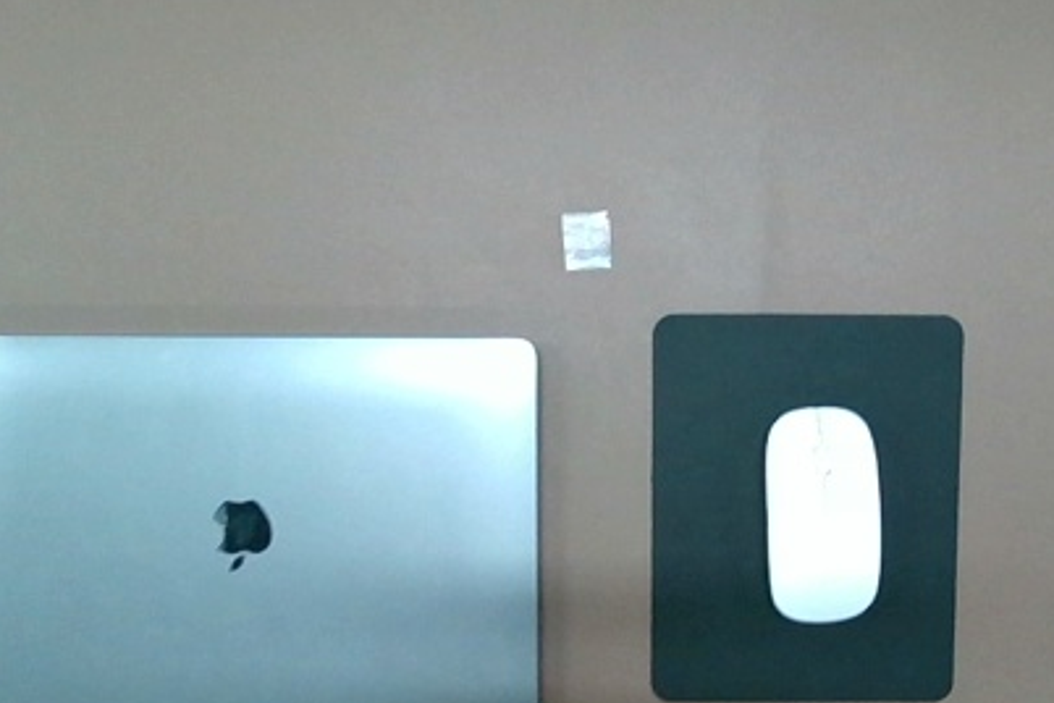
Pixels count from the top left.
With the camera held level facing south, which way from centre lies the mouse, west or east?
west
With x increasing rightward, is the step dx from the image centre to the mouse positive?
yes
